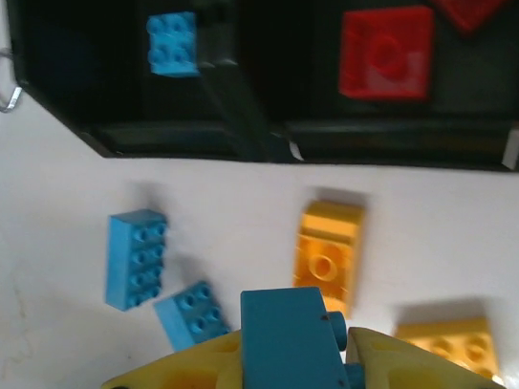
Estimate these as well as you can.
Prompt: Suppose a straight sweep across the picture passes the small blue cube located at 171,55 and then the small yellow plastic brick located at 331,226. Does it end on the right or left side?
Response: right

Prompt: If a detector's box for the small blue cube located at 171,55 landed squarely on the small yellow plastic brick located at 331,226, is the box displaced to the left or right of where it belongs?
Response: right

